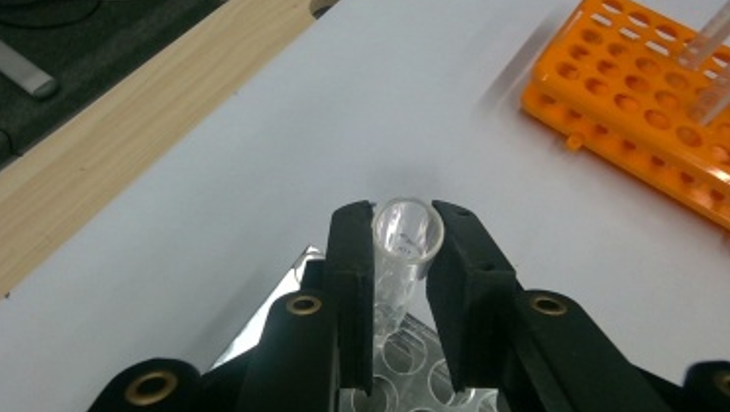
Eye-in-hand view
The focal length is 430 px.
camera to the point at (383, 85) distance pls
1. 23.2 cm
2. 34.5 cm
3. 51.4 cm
2
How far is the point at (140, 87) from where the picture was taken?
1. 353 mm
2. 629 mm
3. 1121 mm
1
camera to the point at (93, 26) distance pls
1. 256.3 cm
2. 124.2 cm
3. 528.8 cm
2
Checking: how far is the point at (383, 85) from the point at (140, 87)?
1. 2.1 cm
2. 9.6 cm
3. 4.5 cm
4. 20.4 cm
4
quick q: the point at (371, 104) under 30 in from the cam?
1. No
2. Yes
2
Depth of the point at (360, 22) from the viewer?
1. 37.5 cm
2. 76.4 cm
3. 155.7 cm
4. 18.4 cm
1
